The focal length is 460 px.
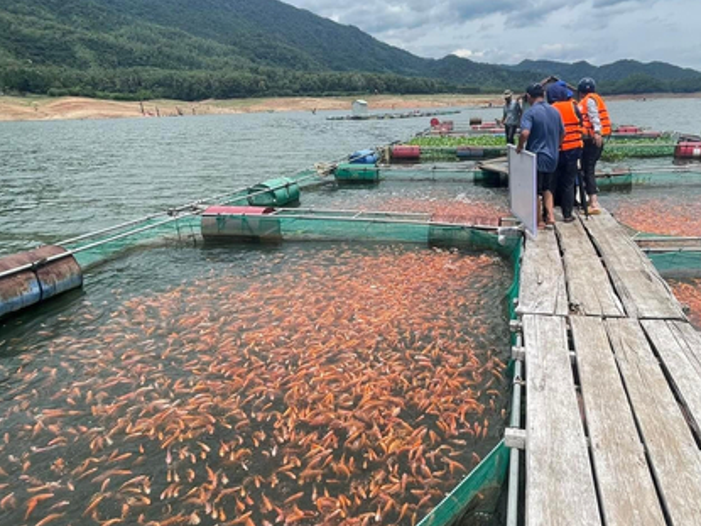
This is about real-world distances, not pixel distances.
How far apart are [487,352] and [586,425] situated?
3.20 m

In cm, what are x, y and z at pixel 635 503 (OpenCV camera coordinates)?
(220, 185, 331)

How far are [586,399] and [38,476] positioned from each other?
251 inches

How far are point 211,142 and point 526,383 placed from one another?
54252mm

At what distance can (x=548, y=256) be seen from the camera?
29.3ft

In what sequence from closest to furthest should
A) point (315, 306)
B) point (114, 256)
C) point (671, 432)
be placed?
point (671, 432), point (315, 306), point (114, 256)

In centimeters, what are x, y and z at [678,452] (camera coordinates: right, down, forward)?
(289, 168, 370)

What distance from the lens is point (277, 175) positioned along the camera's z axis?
101 feet

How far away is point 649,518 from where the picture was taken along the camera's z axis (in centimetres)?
317

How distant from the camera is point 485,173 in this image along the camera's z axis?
2106 cm

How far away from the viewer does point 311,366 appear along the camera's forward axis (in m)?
7.80

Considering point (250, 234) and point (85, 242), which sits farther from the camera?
point (85, 242)

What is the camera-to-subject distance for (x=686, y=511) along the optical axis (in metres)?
3.15

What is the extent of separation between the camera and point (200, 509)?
5.49 m

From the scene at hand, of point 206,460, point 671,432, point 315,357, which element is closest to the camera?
point 671,432

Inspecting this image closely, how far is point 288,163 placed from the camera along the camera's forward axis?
36.8 m

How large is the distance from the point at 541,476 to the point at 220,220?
1293 centimetres

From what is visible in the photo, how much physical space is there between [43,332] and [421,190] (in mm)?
15807

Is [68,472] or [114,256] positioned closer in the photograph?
[68,472]

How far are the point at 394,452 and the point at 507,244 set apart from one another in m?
7.19

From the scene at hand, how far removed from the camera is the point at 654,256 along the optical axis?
9.47 meters

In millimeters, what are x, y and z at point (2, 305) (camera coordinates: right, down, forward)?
(-6518, 770, 10493)

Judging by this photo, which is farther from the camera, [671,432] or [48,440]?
[48,440]
